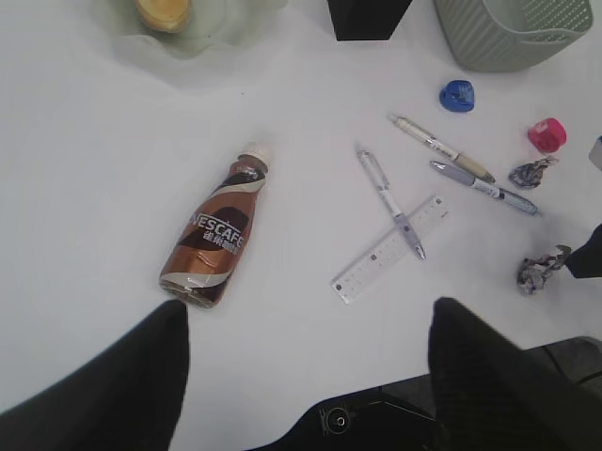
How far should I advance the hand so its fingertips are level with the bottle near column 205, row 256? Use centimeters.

Approx. 25.7 cm

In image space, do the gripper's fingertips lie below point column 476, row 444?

No

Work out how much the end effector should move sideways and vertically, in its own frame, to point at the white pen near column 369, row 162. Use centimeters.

7.1 cm to the right, 6.3 cm down

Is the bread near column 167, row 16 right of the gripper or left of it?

Left

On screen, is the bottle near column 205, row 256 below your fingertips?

No

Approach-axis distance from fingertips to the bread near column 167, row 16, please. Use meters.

Approx. 0.408 m

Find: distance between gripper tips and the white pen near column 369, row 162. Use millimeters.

Approx. 414 mm

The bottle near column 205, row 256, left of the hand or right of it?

Left

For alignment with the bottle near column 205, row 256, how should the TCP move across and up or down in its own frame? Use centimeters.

8.7 cm to the left, 10.8 cm down

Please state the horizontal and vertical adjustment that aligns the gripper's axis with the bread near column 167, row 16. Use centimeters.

14.1 cm to the left, 8.6 cm up

